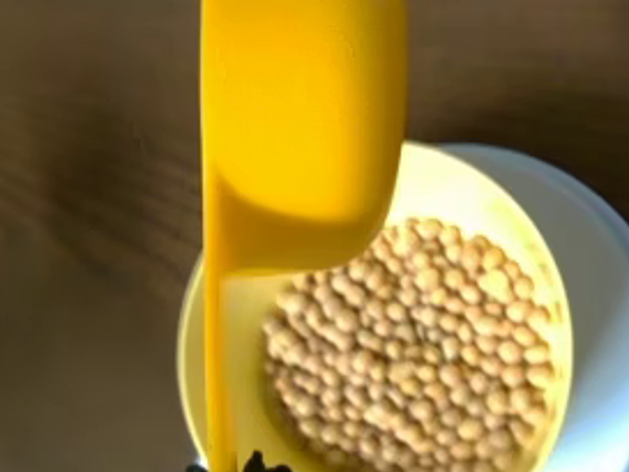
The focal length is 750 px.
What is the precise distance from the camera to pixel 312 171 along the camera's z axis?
0.338ft

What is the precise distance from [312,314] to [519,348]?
6.6 centimetres

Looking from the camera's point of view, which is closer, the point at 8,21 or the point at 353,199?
the point at 353,199

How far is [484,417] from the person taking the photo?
0.752ft

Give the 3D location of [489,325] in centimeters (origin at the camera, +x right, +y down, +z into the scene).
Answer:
(5.2, 2.7, 23.3)

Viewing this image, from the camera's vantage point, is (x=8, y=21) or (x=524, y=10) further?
(x=8, y=21)

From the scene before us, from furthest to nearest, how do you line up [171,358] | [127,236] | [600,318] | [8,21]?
[8,21]
[127,236]
[171,358]
[600,318]

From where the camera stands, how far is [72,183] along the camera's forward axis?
40.3 cm

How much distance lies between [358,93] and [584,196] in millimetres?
160

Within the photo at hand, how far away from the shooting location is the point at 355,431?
241 mm

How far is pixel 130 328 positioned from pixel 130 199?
0.067 m

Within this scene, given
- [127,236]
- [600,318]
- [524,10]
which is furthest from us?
[127,236]

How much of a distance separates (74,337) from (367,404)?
0.197m

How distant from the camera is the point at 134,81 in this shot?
39.5 centimetres

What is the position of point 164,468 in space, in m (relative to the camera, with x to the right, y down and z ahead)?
(-0.069, 0.107, 0.333)

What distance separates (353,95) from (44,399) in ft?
1.081

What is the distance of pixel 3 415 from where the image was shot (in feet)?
1.284

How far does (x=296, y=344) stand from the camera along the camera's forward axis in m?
0.254

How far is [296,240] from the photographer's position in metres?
0.104

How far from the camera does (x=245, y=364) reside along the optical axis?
0.829 feet

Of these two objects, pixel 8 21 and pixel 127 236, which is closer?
pixel 127 236

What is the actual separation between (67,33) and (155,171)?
0.402ft

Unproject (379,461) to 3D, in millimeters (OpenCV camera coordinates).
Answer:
(20, 72, 239)
